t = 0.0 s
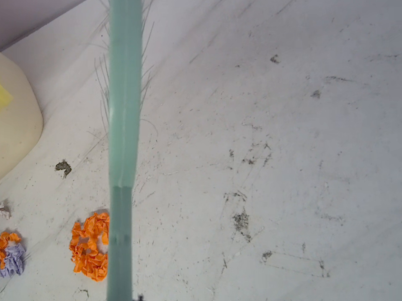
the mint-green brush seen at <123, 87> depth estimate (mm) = 90
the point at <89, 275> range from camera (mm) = 322
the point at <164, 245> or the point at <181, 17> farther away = point at <181, 17>
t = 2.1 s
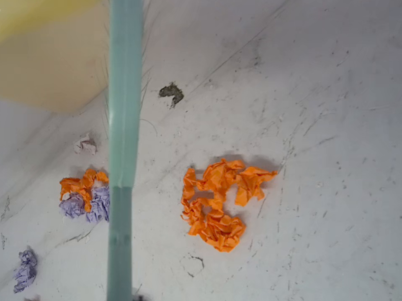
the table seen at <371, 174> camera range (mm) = 243
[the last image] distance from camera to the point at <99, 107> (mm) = 365
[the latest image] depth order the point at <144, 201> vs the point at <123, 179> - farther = point at <144, 201>
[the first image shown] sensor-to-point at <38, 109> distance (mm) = 412
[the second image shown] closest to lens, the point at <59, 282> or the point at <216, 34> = point at <216, 34>
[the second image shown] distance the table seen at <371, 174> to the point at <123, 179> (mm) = 204
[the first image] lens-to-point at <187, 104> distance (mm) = 361
